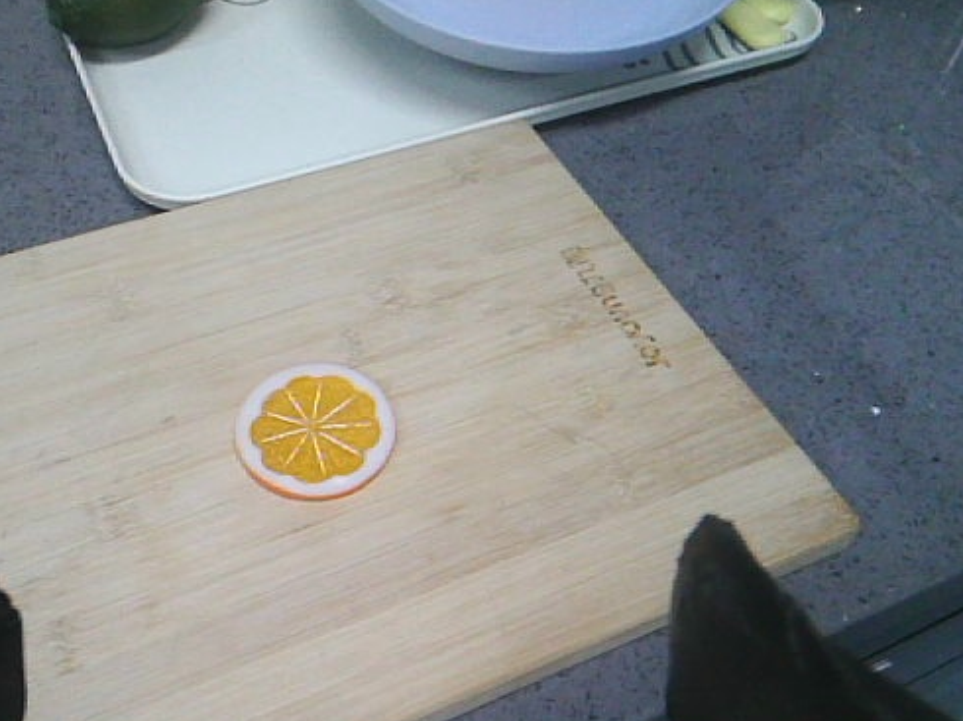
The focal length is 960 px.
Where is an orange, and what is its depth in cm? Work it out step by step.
Location: (315, 435)
Opposite edges: (236, 431), (394, 431)
Size in the image = 394 − 236 = 158 px
Actual size ≈ 5.6 cm
Depth = focal length × actual size / size in the image = 960 × 5.6 / 158 = 34.0 cm
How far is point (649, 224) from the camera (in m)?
0.433
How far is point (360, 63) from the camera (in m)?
0.496
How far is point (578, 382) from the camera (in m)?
0.359
